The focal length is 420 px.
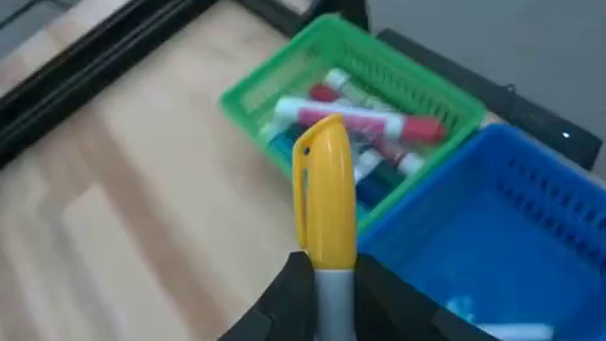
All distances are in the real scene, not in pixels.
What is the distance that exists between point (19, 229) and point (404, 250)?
1.128 ft

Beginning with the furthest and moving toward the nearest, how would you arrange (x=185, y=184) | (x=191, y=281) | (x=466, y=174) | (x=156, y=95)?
(x=156, y=95) > (x=185, y=184) > (x=191, y=281) > (x=466, y=174)

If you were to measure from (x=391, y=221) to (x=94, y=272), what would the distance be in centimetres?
24.5

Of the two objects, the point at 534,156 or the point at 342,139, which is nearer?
the point at 342,139

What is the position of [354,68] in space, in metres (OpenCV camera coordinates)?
(0.041, -0.080, 0.338)

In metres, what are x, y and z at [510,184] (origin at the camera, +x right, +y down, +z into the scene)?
(0.129, 0.009, 0.262)

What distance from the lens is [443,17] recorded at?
60.74 inches

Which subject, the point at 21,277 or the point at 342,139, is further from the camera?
the point at 21,277

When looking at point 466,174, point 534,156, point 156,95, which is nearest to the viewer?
point 534,156

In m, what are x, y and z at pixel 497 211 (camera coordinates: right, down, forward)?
(0.126, 0.027, 0.273)

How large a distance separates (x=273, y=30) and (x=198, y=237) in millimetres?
222

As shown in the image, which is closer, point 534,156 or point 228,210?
point 534,156

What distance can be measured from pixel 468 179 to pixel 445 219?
0.099 feet

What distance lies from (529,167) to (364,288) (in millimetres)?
197

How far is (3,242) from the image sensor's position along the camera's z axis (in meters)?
0.37

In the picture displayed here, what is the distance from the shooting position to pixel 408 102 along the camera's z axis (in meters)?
0.31

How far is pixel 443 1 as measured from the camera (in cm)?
158.4

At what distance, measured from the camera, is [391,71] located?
1.006 ft

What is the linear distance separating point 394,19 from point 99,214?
1.46m

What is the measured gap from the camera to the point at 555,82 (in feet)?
4.22

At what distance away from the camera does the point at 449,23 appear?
1.52 m

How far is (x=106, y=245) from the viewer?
0.34 meters

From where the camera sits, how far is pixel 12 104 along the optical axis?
0.44 m
